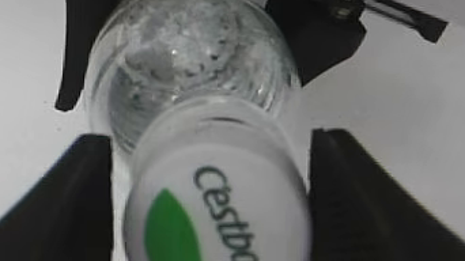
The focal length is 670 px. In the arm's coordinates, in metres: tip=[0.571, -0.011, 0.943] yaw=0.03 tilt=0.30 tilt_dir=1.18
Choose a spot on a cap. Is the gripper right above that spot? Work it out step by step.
Cap: pixel (215, 242)
Spot straight below the gripper: (214, 182)
Gap right in the picture ≈ -0.002 m
Gap up in the picture ≈ -0.004 m
Picture right, in the arm's axes = (cos(yaw), sin(yaw)) = (cos(0.03), sin(0.03)) = (1.000, 0.030)
Picture up, in the arm's axes = (-sin(yaw), cos(yaw)) = (-0.030, 1.000)
Move = gap right * picture right + gap up * picture up = -0.002 * (1.000, 0.030) + (-0.004) * (-0.030, 1.000) = (-0.002, -0.004) m
Target = tip + move = (0.571, -0.011) + (-0.002, -0.004) = (0.569, -0.015) m
Distance to move = sqrt((-0.002)^2 + (-0.004)^2) = 0.004 m
Lined up (within 0.02 m)? 0.004 < 0.02, so yes
